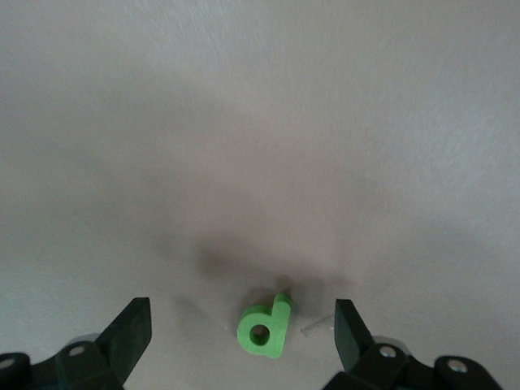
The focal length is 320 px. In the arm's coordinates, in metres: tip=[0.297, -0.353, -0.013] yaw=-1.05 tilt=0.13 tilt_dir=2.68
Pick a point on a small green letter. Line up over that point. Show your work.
Small green letter: at (267, 327)
Spot straight below the gripper: (242, 317)
Offset right in the picture ≈ 0.013 m
Offset up in the picture ≈ -0.001 m
Picture right, in the arm's axes = (cos(yaw), sin(yaw)) = (cos(-1.05), sin(-1.05)) = (0.498, -0.867)
Picture up, in the arm's axes = (-sin(yaw), cos(yaw)) = (0.867, 0.498)
Move = offset right × picture right + offset up × picture up = 0.013 × (0.498, -0.867) + (-0.001) × (0.867, 0.498) = (0.006, -0.012) m
Goal = tip + move = (0.297, -0.353) + (0.006, -0.012) = (0.303, -0.365) m
Length of the move = √(0.006² + (-0.012)²) = 0.013 m
Lined up to begin with (within 0.02 m)? 0.013 < 0.02, so yes
